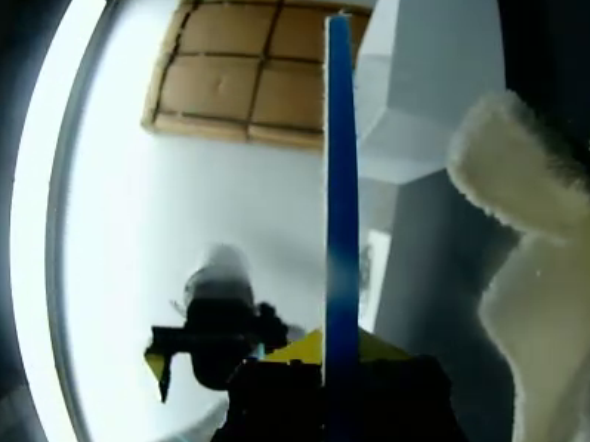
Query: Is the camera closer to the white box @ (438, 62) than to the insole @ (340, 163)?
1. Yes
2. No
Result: 2
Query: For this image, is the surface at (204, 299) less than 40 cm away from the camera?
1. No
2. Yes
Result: 2
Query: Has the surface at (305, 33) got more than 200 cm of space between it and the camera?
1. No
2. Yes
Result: 1
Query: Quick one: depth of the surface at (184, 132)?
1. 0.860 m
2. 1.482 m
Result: 2
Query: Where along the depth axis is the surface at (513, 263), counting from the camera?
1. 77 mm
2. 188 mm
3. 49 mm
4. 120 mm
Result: 4
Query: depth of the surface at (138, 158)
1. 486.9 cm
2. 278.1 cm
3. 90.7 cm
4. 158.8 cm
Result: 4
